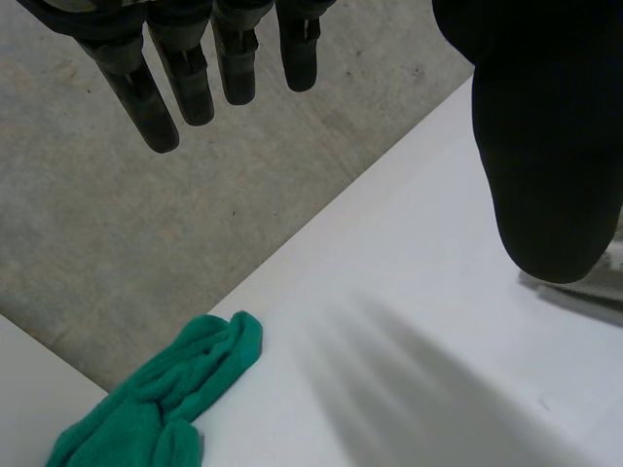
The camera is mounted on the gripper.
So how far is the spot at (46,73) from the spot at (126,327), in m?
Approx. 0.401 m.
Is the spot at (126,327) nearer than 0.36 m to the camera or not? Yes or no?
No.
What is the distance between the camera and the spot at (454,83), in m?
Approx. 0.724 m.
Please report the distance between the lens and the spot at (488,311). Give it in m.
Approx. 0.268 m.
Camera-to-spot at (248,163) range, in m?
Approx. 0.642 m.
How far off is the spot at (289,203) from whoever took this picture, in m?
Approx. 0.675 m.
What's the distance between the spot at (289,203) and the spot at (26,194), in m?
Approx. 0.398 m.
